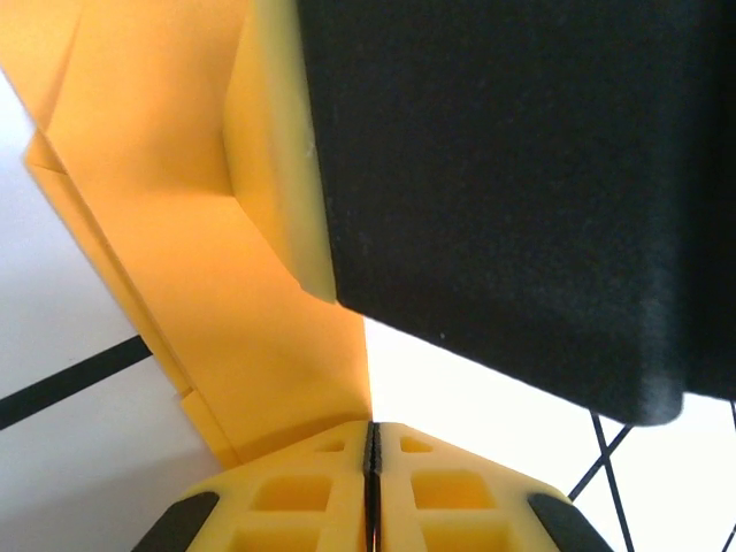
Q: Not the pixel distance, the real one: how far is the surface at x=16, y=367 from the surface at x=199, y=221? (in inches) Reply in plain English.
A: Taking depth into account, the surface at x=16, y=367 and the surface at x=199, y=221 are 1.3 inches apart.
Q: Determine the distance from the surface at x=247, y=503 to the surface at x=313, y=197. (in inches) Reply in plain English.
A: A straight line from the surface at x=247, y=503 to the surface at x=313, y=197 would be 1.7 inches long.
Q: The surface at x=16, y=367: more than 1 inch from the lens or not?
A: Yep.
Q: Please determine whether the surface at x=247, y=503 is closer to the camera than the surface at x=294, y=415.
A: Yep.
